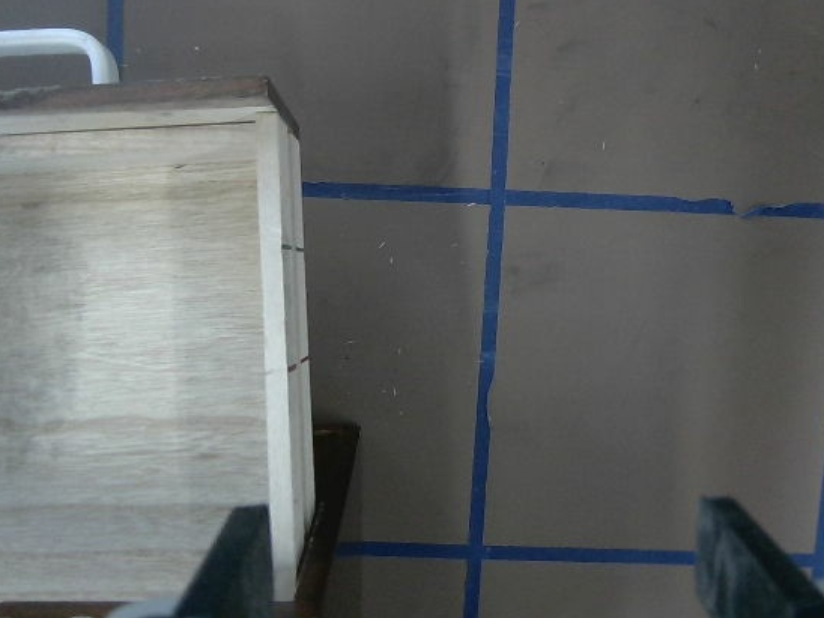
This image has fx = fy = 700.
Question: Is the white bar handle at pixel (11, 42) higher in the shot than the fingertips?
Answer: yes

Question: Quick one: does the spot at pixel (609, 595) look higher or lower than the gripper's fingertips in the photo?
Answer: lower

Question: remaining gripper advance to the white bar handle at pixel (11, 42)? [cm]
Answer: 15.5 cm

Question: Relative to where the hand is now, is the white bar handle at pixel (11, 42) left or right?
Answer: left

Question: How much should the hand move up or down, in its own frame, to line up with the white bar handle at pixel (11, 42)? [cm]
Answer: up: 13.8 cm

